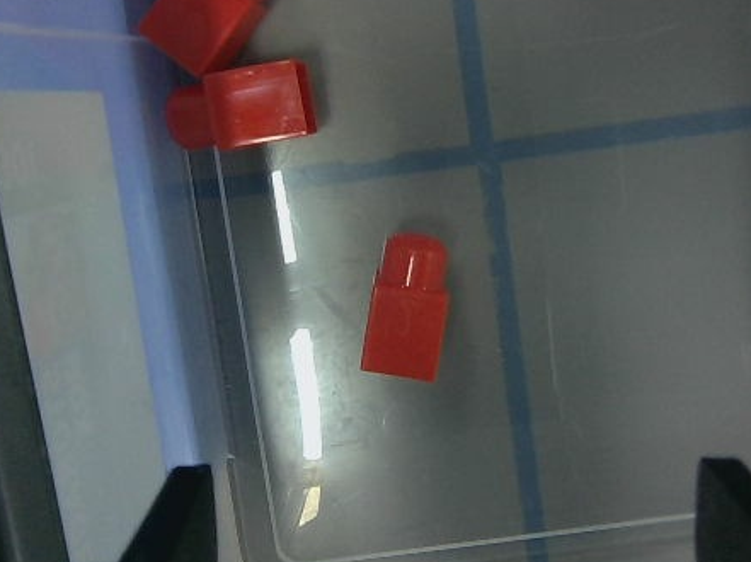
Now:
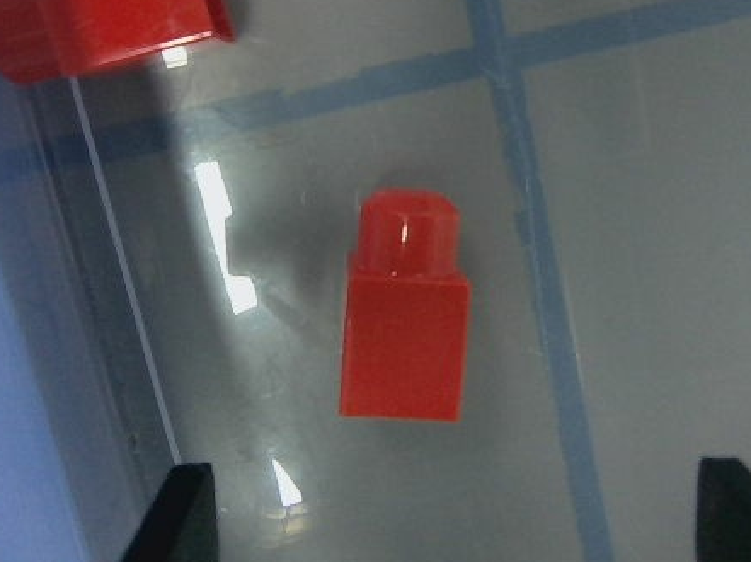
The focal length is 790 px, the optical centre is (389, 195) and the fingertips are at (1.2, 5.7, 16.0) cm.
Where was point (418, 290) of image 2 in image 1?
[417, 298]
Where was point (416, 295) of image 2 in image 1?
[415, 301]
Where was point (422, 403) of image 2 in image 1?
[414, 368]
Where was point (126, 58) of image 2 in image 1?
[254, 143]
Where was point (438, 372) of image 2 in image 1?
[425, 350]
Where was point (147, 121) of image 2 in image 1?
[257, 175]
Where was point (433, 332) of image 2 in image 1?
[424, 325]
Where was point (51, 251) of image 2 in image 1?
[190, 250]
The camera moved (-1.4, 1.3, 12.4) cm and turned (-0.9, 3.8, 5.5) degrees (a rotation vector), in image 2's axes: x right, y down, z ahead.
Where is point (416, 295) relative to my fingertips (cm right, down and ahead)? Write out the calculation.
Same point in image 1: (415, 301)
Lens distortion: small
Without the rotation = (415, 301) rotated by (0.9, -3.8, -5.5) degrees = (372, 288)
Shift in x = 372 - 416 = -44 px
Pixels from centre = 372 - 389 = -17 px
Depth = (focal length · move right - pixels from centre · move ahead) / shift = (790 · (-1.4) - (-17) · 12.4) / (-44) = (-1106 - (-210.8)) / (-44) = -895.2 / (-44) = 20.3 cm
Right of the camera = (x - centre x) · depth / focal length = (416 - 389) · 20.3 / 790 = 0.7 cm
Down from the camera = (y - centre y) · depth / focal length = (295 - 195) · 20.3 / 790 = 2.6 cm
Offset = (right, down, depth) - fingertips = (0.7, 2.6, 20.3) - (1.2, 5.7, 16.0) = (-0.5, -3.1, 4.3) cm
Between the fingers? no
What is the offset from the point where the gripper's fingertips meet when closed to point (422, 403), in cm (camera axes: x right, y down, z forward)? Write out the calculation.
Same point in image 1: (414, 368)
Lens distortion: small
Without the rotation = (414, 368) rotated by (0.9, -3.8, -5.5) degrees = (377, 354)
Shift in y = 354 - 403 = -49 px
Pixels from centre = 354 - 195 = 159 px
Depth = (focal length · move down - pixels from centre · move ahead) / shift = (790 · 1.3 - 159 · 12.4) / (-49) = (1027 - 1971.6) / (-49) = -944.6 / (-49) = 19.3 cm
Right of the camera = (x - centre x) · depth / focal length = (422 - 389) · 19.3 / 790 = 0.8 cm
Down from the camera = (y - centre y) · depth / focal length = (403 - 195) · 19.3 / 790 = 5.1 cm
Offset = (right, down, depth) - fingertips = (0.8, 5.1, 19.3) - (1.2, 5.7, 16.0) = (-0.4, -0.6, 3.3) cm
Between the fingers? no
